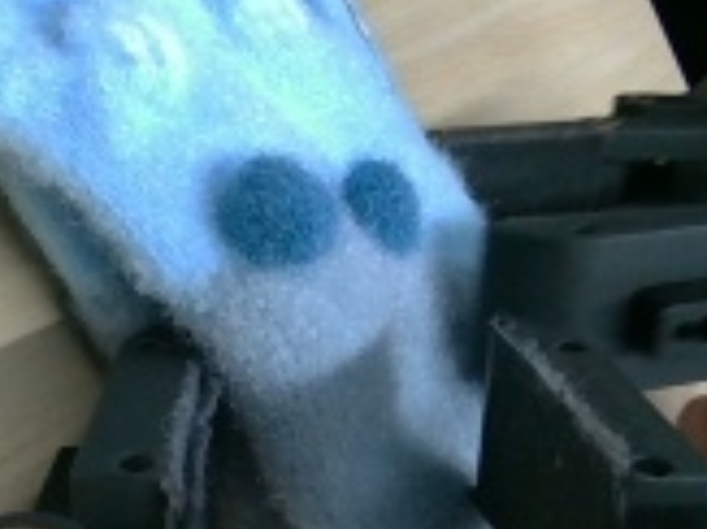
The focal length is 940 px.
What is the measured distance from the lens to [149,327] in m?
0.091

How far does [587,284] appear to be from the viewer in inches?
4.21

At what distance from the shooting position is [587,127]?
6.88 inches

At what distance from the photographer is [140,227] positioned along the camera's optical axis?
8.3 cm

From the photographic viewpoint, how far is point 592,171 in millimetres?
168

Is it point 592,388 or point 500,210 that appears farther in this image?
point 500,210

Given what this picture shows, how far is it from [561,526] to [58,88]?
0.184 ft

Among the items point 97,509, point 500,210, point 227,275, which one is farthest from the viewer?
point 500,210

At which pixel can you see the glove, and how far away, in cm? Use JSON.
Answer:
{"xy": [219, 188], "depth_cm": 8.7}

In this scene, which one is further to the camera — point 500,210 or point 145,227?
point 500,210

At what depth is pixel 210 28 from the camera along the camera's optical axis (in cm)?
9.8

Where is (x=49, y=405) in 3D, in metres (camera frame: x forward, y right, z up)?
(0.098, -0.033, -0.015)

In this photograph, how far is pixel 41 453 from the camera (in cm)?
9.7

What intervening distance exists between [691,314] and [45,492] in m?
0.082

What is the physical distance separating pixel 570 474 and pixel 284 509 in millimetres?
29

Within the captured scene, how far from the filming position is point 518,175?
0.161 meters

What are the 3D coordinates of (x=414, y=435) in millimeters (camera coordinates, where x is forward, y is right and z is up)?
(97, 6, -18)
